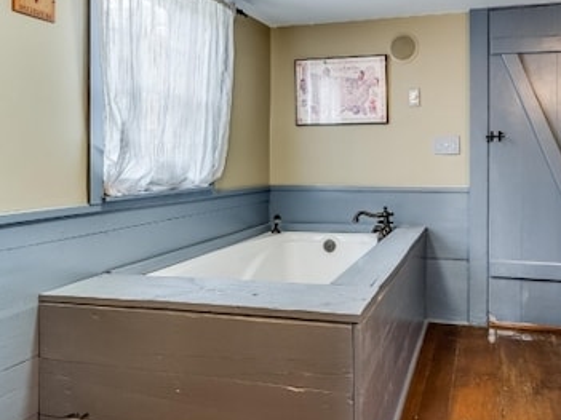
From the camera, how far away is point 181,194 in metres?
2.61

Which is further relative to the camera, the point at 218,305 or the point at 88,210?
the point at 88,210

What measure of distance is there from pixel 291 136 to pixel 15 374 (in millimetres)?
2231

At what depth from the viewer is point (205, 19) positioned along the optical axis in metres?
2.64

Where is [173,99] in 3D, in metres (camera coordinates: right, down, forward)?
(-0.51, -0.55, 2.46)

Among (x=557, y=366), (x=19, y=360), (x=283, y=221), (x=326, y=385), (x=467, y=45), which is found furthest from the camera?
(x=283, y=221)

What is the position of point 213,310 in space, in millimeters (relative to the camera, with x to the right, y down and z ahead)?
(-204, 315, 1652)

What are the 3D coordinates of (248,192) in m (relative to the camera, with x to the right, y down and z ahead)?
(-0.20, -0.12, 3.30)

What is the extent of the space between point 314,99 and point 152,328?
2163mm

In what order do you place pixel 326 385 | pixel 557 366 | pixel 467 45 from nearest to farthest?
1. pixel 326 385
2. pixel 557 366
3. pixel 467 45

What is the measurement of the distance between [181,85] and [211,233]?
2.82 ft

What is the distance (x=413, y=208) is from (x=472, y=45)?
114 cm

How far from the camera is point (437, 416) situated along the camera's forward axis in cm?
213

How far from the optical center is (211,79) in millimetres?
2731

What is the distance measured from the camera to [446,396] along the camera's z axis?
2.29 meters

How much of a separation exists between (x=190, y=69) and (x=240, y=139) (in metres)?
0.73

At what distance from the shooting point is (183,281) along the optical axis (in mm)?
1968

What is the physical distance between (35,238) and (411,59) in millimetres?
2418

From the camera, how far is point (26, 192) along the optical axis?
5.99ft

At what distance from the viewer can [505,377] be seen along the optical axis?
95.8 inches

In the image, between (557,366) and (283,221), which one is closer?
(557,366)

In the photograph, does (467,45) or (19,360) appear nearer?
(19,360)

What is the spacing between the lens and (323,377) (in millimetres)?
1502
